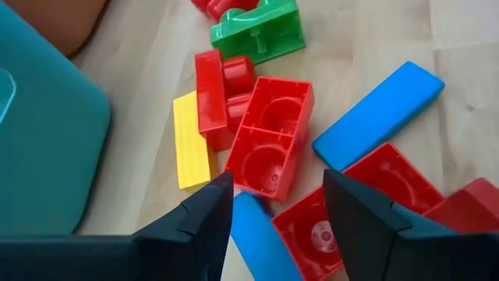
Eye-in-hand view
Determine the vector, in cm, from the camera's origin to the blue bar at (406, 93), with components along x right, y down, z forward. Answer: (8.4, -2.7, 13.6)
